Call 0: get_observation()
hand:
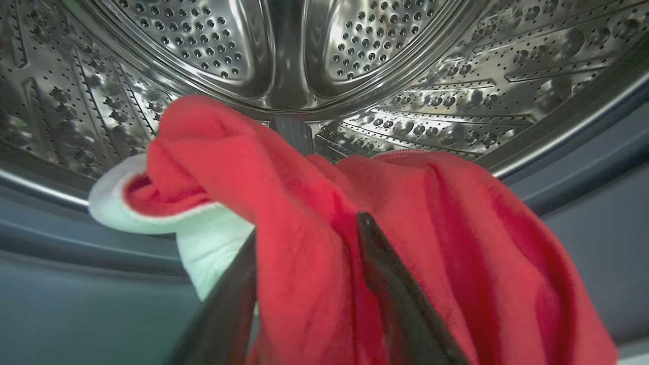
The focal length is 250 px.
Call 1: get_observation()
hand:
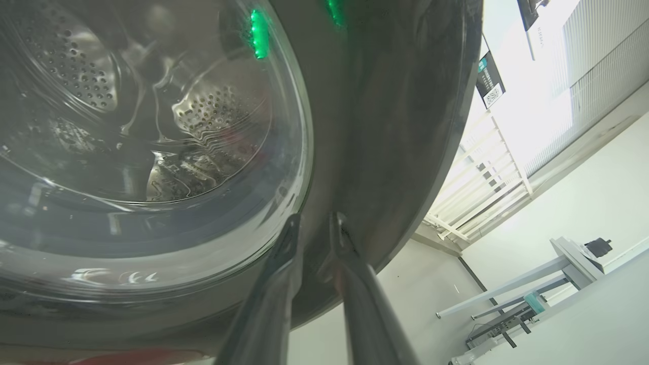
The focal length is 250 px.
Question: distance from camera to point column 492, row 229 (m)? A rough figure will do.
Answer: 2.41

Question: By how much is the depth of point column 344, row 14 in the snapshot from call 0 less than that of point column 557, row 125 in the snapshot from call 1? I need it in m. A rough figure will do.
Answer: 1.61

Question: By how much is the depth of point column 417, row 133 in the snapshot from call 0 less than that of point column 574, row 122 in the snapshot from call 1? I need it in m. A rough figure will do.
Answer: 1.65

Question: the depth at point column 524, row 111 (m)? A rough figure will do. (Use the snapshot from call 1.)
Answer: 1.69

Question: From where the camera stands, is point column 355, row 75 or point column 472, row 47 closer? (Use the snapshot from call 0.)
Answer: point column 472, row 47

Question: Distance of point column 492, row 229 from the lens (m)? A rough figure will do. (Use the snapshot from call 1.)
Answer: 2.41

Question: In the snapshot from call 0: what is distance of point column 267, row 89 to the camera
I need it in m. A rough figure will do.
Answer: 0.38

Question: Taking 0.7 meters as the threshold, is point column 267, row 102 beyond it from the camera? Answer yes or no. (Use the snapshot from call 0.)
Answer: No

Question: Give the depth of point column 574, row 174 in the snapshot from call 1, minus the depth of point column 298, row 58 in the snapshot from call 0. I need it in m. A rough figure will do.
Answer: 1.72

